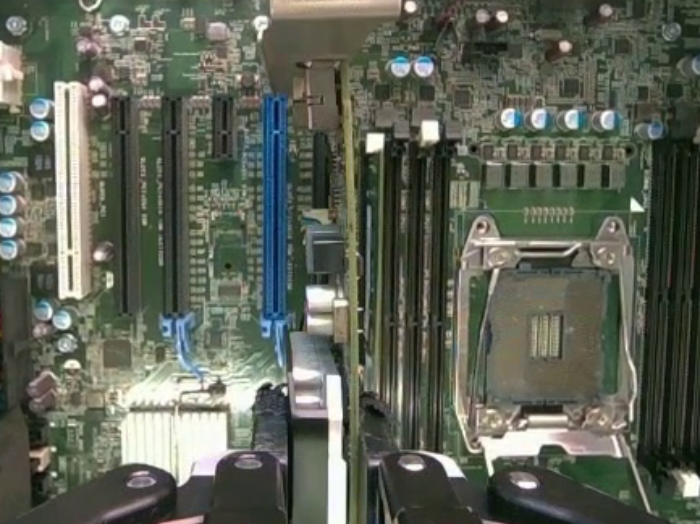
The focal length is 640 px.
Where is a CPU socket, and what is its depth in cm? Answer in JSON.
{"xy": [543, 304], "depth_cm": 27.0}
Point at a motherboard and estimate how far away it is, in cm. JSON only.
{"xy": [534, 120], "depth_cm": 25.7}
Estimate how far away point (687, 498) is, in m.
0.280
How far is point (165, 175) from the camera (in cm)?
26.2
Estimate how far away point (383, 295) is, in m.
0.267
